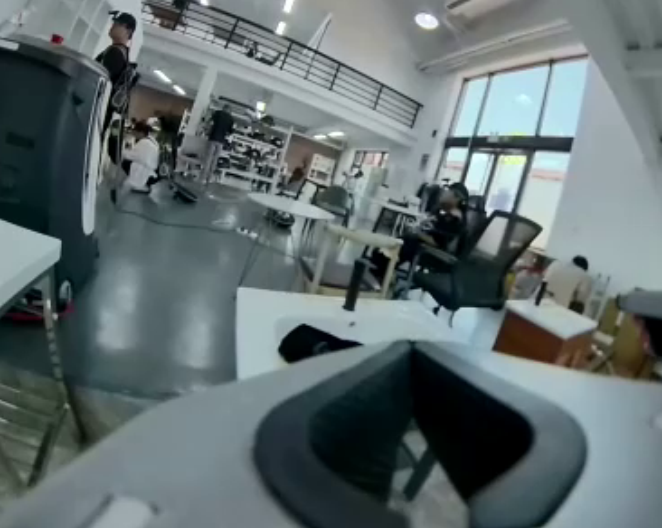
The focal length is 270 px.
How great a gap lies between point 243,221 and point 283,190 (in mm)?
3039

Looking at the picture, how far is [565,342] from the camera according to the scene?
1.11 meters

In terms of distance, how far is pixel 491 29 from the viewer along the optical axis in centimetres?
369.8

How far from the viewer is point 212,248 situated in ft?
8.05

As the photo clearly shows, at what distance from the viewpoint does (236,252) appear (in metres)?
2.54

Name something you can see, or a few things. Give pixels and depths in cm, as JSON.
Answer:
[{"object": "bag", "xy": [322, 340], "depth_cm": 65.1}]

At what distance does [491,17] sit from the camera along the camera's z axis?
3.62 meters

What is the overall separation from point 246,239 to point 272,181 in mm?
3392

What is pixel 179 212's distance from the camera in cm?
303.6

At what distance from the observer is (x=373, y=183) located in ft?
21.83

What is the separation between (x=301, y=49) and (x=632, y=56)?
6.27m

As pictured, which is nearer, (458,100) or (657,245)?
(657,245)

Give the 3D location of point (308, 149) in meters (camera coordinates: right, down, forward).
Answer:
(-0.661, -2.867, 6.640)

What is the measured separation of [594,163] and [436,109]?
13.649ft

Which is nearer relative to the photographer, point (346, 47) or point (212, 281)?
point (212, 281)

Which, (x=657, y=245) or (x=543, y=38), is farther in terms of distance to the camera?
(x=543, y=38)

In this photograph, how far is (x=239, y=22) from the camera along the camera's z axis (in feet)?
15.12

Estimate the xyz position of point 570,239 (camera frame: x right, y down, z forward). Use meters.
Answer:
(3.291, -0.203, 2.895)
